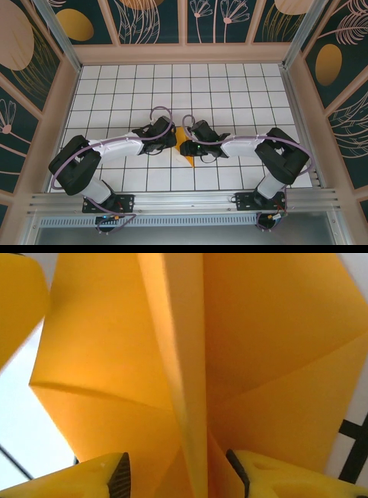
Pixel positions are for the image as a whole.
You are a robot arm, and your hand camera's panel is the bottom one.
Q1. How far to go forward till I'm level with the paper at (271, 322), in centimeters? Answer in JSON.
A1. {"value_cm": 1.3}

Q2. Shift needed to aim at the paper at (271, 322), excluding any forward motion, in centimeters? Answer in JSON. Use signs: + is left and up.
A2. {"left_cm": -2.7, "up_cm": 4.2}

